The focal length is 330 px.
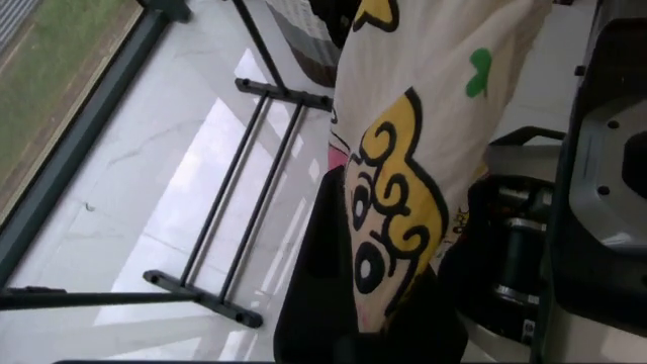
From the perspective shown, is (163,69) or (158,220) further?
(163,69)

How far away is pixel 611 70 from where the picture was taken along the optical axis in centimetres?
34.0

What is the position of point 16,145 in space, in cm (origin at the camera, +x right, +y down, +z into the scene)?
(-101.1, -11.8, 109.8)

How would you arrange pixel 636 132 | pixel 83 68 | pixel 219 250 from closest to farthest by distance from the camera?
pixel 636 132, pixel 219 250, pixel 83 68

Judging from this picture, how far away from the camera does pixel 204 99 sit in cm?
124.3

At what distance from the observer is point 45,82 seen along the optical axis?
112.5 cm

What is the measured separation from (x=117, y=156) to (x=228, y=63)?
0.542 meters

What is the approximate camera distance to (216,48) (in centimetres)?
132.2

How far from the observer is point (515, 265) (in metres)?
0.712

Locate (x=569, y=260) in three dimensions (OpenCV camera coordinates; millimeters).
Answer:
(217, 69, 279)

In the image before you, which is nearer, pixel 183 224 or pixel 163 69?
pixel 183 224

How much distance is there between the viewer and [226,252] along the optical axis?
102.7cm

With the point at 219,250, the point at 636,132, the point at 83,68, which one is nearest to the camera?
the point at 636,132

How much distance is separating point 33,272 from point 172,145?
2.007 ft

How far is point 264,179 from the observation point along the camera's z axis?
3.595 feet

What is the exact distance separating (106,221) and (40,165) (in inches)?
12.97

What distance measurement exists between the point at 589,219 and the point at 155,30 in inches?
60.67

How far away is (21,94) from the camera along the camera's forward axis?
1073 mm

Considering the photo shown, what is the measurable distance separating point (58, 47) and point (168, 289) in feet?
3.007

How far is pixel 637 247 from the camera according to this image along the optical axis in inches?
10.13

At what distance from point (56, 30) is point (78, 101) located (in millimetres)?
241

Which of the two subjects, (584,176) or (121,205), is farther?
(121,205)

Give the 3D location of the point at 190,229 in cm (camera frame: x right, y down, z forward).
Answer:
(-41.6, 15.8, 106.9)
